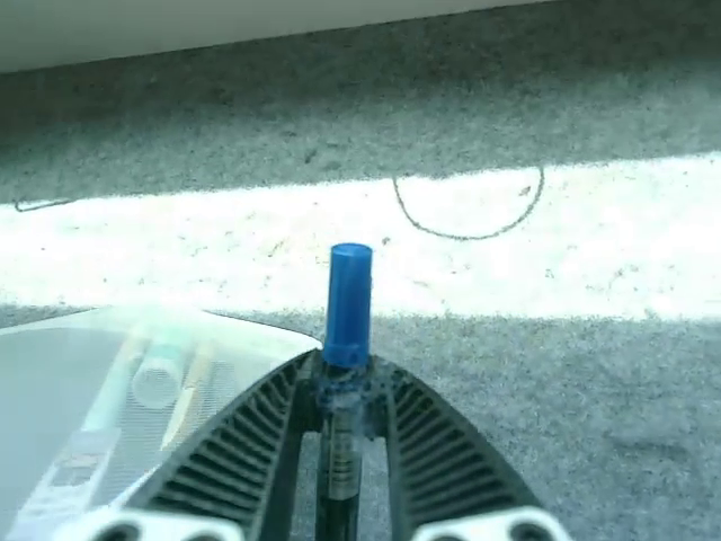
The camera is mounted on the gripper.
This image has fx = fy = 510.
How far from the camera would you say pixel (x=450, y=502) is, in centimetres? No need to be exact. I'd estimate 8 centimetres.
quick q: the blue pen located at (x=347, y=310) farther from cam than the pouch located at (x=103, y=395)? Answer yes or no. No.
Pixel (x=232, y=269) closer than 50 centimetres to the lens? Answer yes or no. Yes.
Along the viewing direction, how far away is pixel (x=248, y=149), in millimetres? 375 millimetres, roughly.
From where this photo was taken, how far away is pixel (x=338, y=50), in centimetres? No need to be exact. 41 centimetres or so.
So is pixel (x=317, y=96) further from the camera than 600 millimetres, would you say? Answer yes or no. No.
